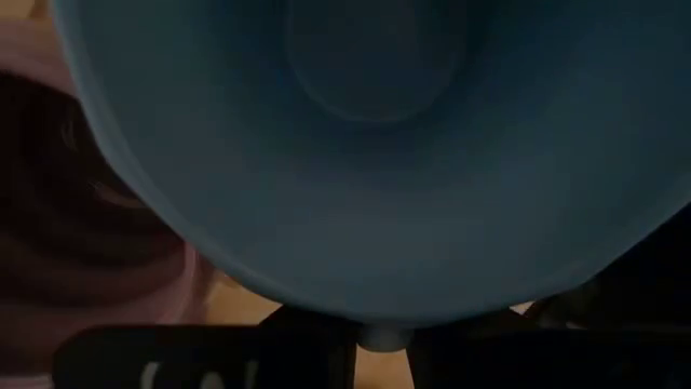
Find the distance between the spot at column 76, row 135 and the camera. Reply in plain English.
Seen from the camera, the spot at column 76, row 135 lies at a depth of 6 inches.
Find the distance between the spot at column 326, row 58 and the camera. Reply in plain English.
Seen from the camera, the spot at column 326, row 58 lies at a depth of 5 inches.
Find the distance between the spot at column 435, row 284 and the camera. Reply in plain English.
Seen from the camera, the spot at column 435, row 284 lies at a depth of 3 inches.
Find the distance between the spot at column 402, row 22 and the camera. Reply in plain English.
Seen from the camera, the spot at column 402, row 22 lies at a depth of 5 inches.
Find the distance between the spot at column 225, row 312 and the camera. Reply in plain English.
Seen from the camera, the spot at column 225, row 312 lies at a depth of 8 inches.
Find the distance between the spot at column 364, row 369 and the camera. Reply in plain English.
Seen from the camera, the spot at column 364, row 369 lies at a depth of 10 inches.
